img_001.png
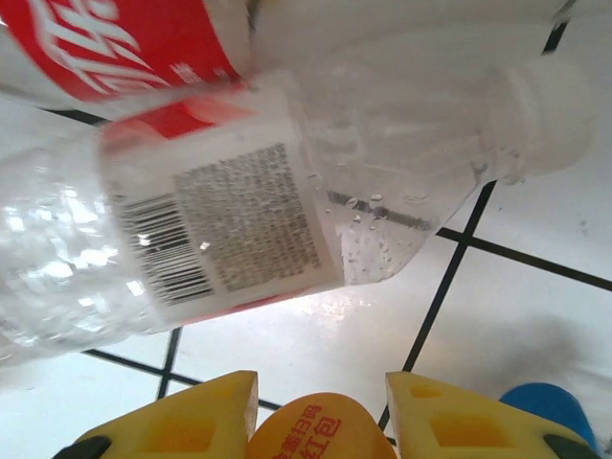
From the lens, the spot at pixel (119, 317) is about 10.8 centimetres away.
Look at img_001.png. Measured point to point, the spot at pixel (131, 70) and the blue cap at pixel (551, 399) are 17.1 centimetres apart.
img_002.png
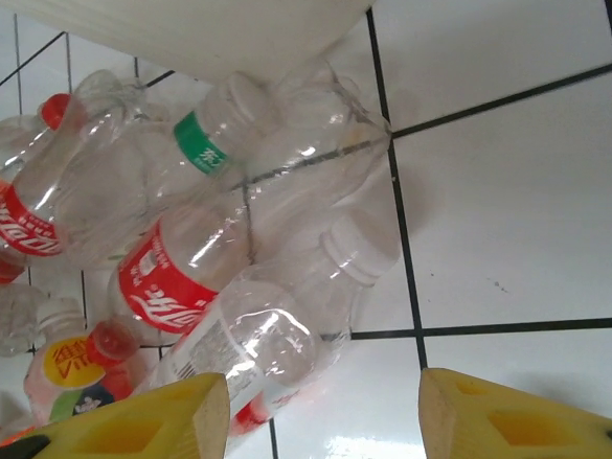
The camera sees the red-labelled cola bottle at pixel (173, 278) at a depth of 21.3 centimetres.
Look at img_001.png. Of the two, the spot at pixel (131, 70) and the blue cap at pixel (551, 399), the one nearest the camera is the spot at pixel (131, 70).
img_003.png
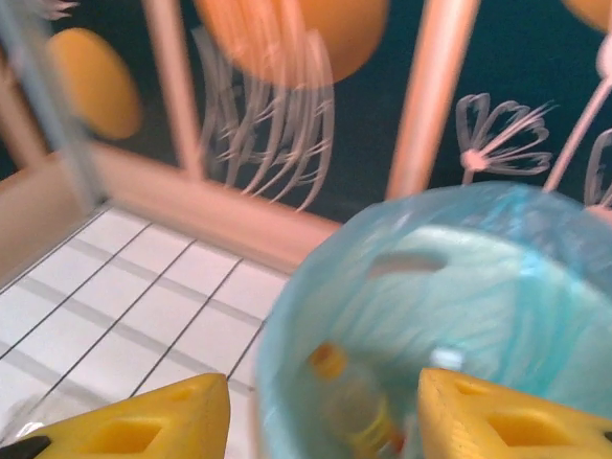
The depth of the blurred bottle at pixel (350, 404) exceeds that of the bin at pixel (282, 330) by 9.6 centimetres.
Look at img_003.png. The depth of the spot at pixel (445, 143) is 47.0 centimetres.
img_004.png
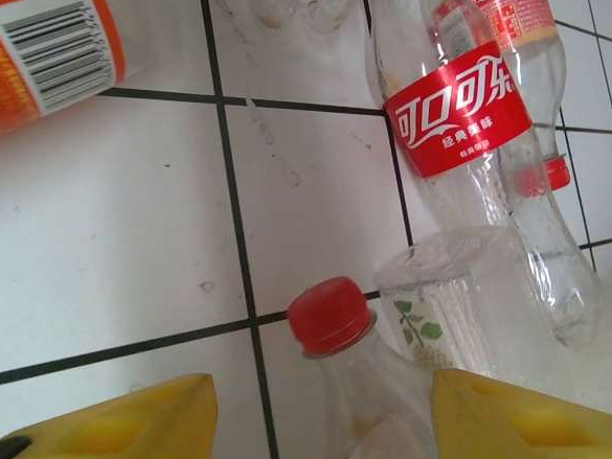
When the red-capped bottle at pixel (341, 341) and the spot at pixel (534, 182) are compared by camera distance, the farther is the spot at pixel (534, 182).
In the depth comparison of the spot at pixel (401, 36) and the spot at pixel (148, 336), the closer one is the spot at pixel (148, 336).
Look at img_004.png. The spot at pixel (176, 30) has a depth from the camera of 18.2 centimetres.
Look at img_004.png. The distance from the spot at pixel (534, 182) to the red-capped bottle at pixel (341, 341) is 13.3 centimetres.
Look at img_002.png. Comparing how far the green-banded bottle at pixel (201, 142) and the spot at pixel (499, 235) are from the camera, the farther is the green-banded bottle at pixel (201, 142).
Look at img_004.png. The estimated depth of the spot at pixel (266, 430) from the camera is 17.2 centimetres.
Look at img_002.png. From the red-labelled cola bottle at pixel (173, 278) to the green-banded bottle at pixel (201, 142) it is 7.6 centimetres.
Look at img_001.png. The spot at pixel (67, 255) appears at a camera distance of 10.2 centimetres.
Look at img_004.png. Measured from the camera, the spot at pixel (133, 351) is 15.2 centimetres away.
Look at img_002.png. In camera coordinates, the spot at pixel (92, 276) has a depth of 36.2 centimetres.
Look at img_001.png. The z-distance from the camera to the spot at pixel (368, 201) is 9.8 centimetres.
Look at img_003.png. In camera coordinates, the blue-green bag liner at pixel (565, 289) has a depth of 31.6 centimetres.
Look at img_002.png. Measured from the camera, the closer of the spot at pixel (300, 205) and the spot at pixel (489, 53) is the spot at pixel (489, 53).
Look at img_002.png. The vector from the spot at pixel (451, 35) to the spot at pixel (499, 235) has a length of 9.9 centimetres.
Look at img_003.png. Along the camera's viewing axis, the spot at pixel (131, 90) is 64.2 centimetres out.
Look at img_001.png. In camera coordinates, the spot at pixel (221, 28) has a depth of 9.7 centimetres.
